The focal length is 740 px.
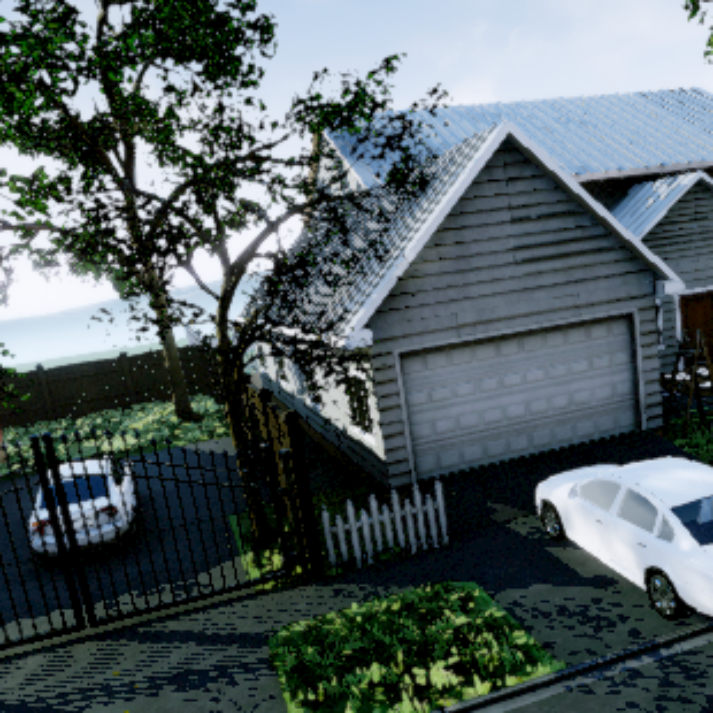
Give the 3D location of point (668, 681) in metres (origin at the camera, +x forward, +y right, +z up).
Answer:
(7.31, 3.34, -3.48)

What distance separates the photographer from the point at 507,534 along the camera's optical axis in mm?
11822

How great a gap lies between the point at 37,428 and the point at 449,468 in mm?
21292

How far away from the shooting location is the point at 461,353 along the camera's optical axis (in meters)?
13.8

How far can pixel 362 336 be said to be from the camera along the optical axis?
1285 centimetres

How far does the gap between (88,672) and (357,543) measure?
4.18 metres

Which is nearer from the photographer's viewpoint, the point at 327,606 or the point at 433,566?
the point at 327,606

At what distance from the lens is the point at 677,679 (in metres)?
7.32

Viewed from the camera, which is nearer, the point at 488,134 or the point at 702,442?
the point at 488,134

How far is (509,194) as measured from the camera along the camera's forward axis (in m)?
13.7

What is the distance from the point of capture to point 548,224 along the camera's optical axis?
1391 centimetres

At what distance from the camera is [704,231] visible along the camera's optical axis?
67.6 feet

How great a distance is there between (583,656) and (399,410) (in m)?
6.16

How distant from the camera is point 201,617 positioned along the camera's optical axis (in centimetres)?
1056

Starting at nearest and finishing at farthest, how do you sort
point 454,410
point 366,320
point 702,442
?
point 366,320 → point 454,410 → point 702,442

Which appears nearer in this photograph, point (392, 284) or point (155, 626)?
point (155, 626)

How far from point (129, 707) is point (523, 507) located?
7140 millimetres

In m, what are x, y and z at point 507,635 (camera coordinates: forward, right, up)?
(8.72, 1.89, -3.49)

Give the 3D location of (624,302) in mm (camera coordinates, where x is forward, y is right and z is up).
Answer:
(14413, 5365, 1018)

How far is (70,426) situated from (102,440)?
5205 millimetres

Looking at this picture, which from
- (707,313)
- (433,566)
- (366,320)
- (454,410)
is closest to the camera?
(433,566)

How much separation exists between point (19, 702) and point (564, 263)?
11.3m

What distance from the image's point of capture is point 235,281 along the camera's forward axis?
41.9 feet
